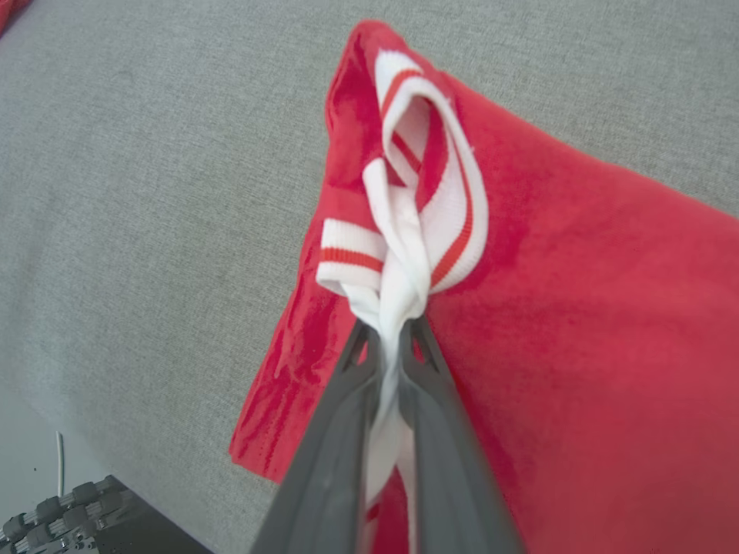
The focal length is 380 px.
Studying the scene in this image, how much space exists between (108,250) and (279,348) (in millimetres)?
133

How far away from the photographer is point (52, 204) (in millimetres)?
261

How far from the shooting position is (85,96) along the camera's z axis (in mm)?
275

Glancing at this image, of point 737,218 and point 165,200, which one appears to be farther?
point 165,200

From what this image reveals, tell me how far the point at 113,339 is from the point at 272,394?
0.112m

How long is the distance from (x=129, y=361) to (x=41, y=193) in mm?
140

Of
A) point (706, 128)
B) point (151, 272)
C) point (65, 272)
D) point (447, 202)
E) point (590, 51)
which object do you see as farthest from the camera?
point (65, 272)

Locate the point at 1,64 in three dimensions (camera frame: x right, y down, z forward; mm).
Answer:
(-300, -173, 332)

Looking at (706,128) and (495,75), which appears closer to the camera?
(706,128)

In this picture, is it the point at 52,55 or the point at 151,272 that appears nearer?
the point at 151,272

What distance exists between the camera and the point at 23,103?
300 millimetres

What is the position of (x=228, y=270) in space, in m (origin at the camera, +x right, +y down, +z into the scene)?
(-0.073, -0.003, 0.205)

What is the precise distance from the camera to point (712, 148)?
0.490 ft

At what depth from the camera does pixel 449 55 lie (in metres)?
0.201

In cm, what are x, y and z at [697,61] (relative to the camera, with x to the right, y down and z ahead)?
(15.1, -10.0, 16.4)

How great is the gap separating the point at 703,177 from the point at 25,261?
382 mm

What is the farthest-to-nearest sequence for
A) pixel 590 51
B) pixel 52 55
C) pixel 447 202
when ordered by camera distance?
pixel 52 55
pixel 590 51
pixel 447 202

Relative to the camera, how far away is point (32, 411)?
24.1cm

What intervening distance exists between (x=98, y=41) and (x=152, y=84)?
0.081 metres

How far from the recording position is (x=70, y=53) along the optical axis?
29.8cm

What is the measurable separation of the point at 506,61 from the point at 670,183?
0.099 metres

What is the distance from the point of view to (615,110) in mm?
167

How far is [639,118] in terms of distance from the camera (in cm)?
16.3
